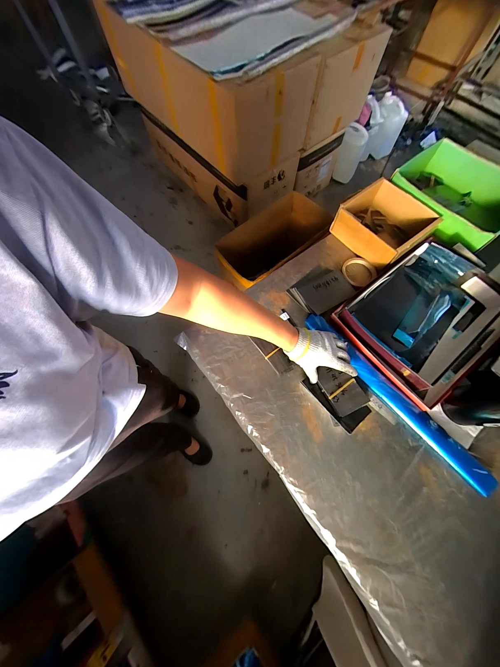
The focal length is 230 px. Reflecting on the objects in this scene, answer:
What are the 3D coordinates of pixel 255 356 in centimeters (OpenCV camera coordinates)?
(1.3, 5.5, 54.8)

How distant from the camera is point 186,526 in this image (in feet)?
3.50

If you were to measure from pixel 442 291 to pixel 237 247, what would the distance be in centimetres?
88.7

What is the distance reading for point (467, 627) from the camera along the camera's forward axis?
38.3 cm

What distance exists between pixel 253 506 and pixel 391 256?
46.71 inches

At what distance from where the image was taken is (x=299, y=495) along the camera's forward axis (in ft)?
1.46

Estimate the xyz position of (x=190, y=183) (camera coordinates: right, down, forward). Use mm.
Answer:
(-443, -1109, 1693)

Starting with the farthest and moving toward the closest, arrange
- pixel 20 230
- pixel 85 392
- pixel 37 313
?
pixel 85 392, pixel 37 313, pixel 20 230

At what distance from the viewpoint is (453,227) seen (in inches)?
23.30

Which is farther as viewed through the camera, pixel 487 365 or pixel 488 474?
pixel 487 365

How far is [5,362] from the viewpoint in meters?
0.16

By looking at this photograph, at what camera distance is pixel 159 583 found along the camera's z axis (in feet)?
3.15

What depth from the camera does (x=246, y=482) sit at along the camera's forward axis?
1120mm

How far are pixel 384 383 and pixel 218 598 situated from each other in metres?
1.16

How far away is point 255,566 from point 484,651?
864mm

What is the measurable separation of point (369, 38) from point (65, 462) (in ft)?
6.43

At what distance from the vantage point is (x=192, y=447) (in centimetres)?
110.5

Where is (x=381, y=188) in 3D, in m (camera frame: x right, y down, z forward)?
(0.359, -0.397, 0.627)

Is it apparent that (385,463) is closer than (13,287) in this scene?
No

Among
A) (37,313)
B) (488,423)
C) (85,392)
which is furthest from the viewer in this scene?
(488,423)

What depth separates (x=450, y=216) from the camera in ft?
1.91

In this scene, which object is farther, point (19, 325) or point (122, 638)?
point (122, 638)

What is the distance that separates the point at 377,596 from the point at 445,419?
0.35m
